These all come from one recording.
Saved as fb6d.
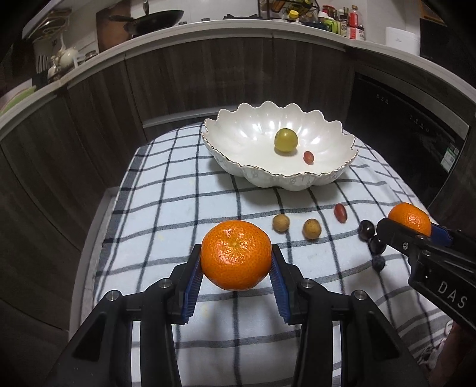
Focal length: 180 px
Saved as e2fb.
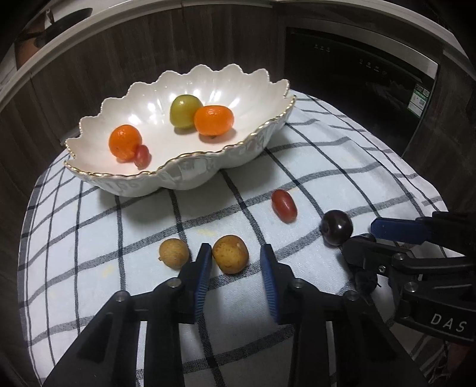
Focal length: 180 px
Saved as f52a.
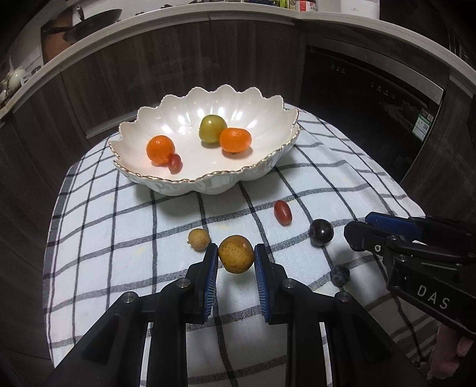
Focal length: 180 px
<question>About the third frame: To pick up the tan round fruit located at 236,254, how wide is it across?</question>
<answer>2.2 centimetres</answer>
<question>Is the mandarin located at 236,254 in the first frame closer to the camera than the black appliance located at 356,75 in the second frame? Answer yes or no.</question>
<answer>Yes</answer>
